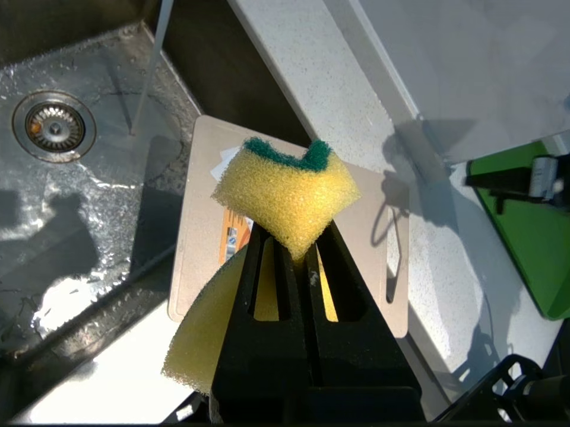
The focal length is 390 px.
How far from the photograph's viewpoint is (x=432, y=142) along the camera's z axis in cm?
64.8

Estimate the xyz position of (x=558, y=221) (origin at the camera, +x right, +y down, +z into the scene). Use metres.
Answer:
(0.613, 0.018, 0.894)

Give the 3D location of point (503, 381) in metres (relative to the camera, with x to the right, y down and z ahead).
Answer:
(0.349, 0.270, 0.627)

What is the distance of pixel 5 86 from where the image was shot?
0.537 metres

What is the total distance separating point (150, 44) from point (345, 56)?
1.093 feet

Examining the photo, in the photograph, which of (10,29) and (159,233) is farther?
(159,233)

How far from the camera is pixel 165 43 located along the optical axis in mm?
642

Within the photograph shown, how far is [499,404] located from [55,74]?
850 millimetres

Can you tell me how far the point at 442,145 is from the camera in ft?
2.111

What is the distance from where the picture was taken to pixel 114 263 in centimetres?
57.8

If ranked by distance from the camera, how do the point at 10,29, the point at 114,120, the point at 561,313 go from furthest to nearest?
the point at 561,313, the point at 114,120, the point at 10,29

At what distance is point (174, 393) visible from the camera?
1.288ft

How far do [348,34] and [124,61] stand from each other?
1.218ft

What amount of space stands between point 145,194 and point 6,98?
24.1 centimetres

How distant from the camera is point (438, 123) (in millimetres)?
628

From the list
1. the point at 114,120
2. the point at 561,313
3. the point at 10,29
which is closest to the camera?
the point at 10,29

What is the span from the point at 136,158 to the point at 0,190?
0.201 m

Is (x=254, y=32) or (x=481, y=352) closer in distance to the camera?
(x=254, y=32)

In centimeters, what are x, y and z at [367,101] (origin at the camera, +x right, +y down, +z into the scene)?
(13.6, -18.4, 64.5)

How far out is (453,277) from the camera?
684 mm

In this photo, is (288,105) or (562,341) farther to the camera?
(562,341)

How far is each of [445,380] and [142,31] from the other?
2.567 ft

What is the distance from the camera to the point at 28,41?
51.8 centimetres
